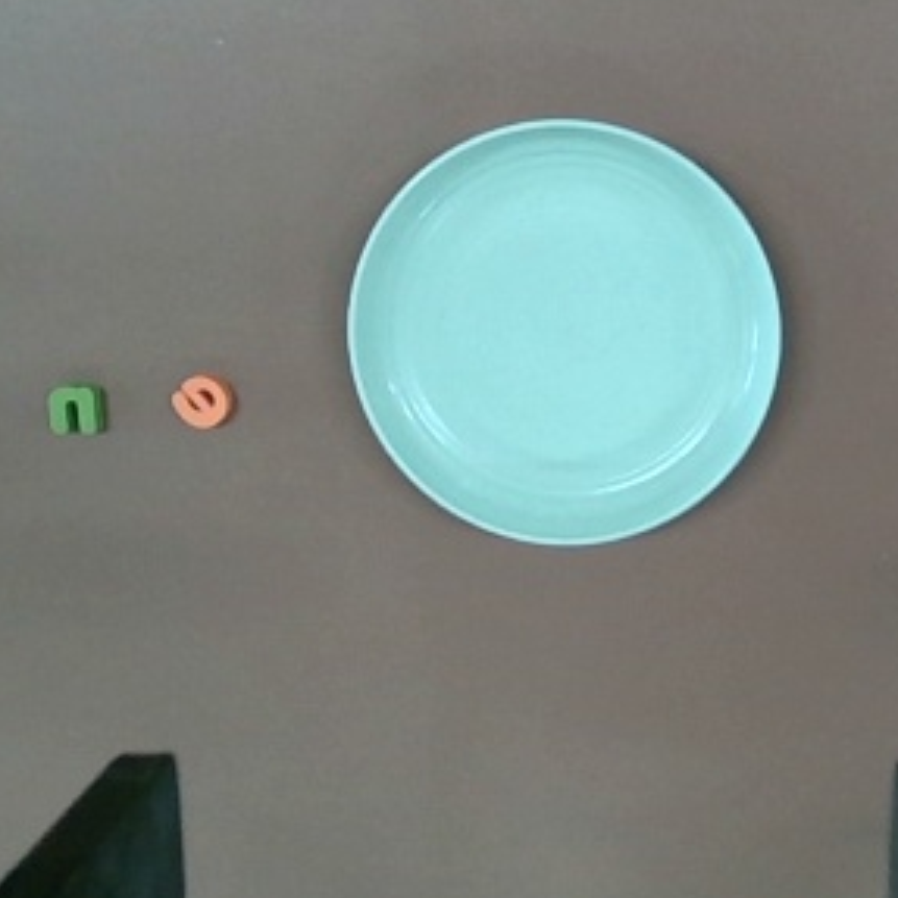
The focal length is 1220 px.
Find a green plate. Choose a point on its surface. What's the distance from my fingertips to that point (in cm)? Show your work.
Where the fingertips would meet: pixel (547, 789), depth ≈ 16.4 cm
Green plate: pixel (564, 336), depth ≈ 57.6 cm
Forward = object depth - fingertip depth = 57.6 - 16.4 = 41.2 cm
Right of the fingertips ≈ -1.9 cm
Down from the fingertips ≈ -6.6 cm
Total distance = √(forward² + right² + down²) = √(41.2² + (-1.9)² + (-6.6)²) = 41.8 cm
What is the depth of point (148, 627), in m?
0.620
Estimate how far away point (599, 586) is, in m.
0.605
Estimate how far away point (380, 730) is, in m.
0.626
